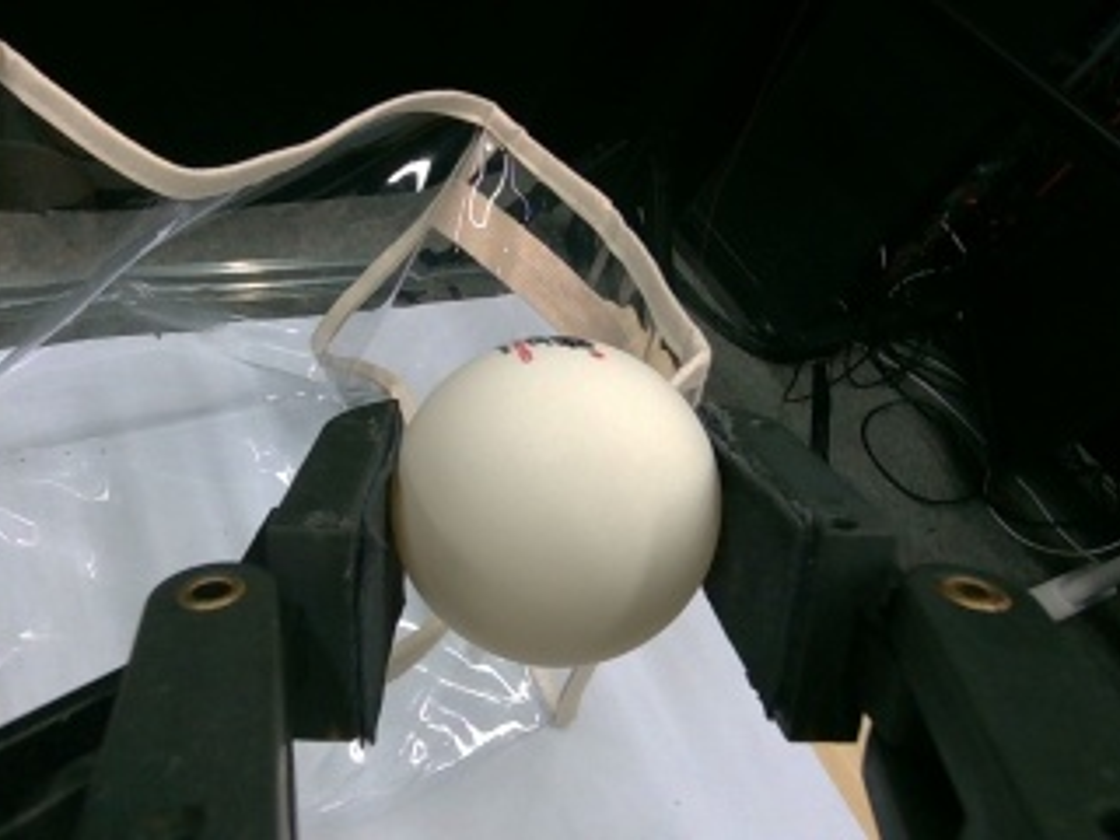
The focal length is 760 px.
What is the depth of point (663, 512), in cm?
8.1
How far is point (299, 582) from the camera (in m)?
0.07
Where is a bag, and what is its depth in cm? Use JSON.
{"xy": [5, 498], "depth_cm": 33.8}
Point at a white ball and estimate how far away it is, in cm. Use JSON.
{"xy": [554, 481], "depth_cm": 8.0}
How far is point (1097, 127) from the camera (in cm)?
79.3
